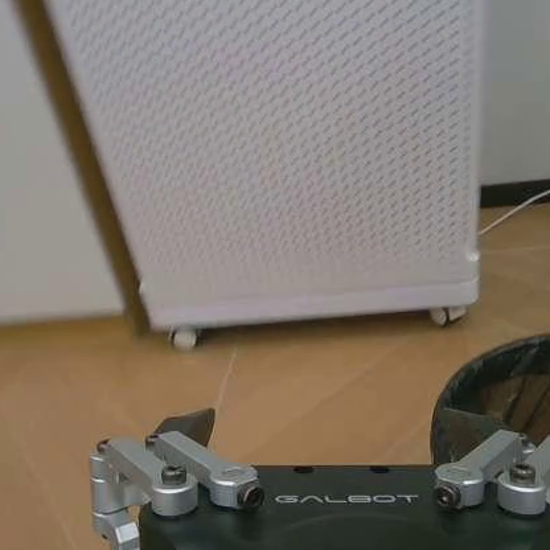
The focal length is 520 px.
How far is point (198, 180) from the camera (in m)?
0.757
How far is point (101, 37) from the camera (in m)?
0.665
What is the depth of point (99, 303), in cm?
92.0
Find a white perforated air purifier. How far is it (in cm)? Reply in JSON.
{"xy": [282, 122], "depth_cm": 70.5}
